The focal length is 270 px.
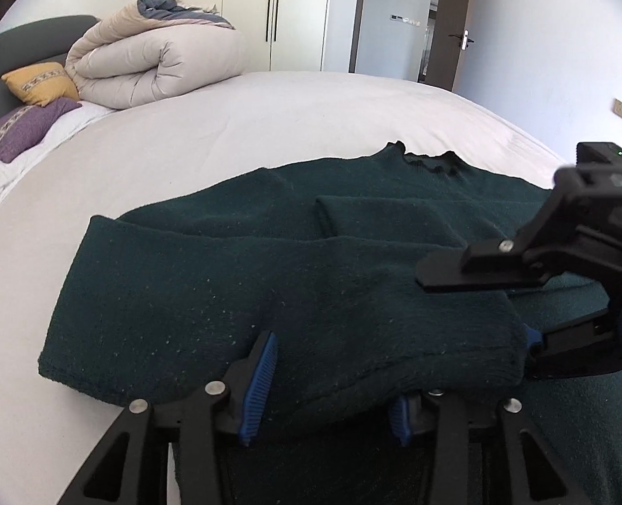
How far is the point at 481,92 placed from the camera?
4.947 feet

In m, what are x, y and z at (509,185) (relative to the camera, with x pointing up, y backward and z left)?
(0.092, -0.279, -0.256)

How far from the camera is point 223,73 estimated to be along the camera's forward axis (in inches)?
34.78

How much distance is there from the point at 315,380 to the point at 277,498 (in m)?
0.055

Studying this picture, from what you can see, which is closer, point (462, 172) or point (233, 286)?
point (233, 286)

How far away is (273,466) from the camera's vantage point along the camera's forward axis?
3.36 inches

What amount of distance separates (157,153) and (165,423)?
1.197ft

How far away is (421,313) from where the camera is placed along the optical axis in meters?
0.108

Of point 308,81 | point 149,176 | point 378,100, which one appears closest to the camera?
point 149,176

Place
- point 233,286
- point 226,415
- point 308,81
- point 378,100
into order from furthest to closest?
1. point 308,81
2. point 378,100
3. point 233,286
4. point 226,415

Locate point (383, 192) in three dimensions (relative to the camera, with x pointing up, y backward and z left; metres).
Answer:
(0.054, -0.233, -0.064)

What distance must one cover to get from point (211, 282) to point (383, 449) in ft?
0.386

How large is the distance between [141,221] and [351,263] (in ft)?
0.502

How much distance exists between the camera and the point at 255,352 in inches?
3.76

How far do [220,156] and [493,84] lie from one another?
82.47 inches

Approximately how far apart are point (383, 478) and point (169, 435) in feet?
0.278

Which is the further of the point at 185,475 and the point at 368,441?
the point at 368,441

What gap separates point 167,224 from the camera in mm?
174

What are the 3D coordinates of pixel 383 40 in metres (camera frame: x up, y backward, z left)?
(2.655, -2.543, -0.844)

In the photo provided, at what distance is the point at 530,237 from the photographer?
7.1 centimetres

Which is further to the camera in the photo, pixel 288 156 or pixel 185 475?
pixel 288 156

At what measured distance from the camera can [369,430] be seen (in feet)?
0.315

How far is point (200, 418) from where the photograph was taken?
0.060m
